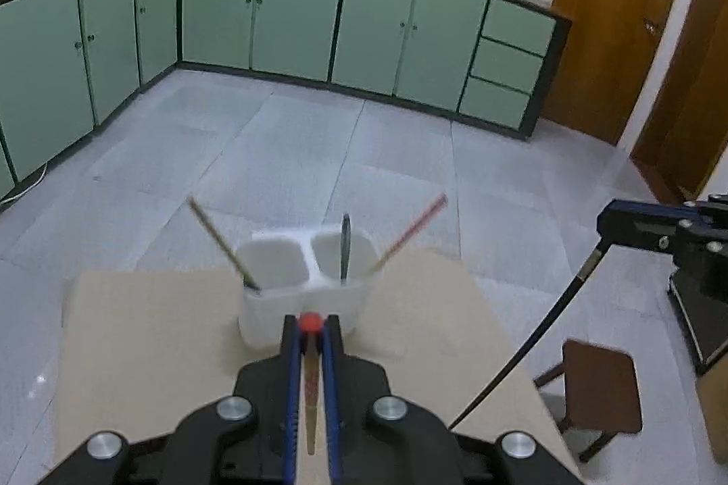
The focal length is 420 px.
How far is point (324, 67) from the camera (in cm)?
216.7
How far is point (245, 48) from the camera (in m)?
2.187
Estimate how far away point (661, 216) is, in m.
0.135
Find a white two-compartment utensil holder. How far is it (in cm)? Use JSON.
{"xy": [294, 265], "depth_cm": 42.9}
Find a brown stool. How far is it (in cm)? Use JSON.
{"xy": [598, 375], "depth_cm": 78.4}
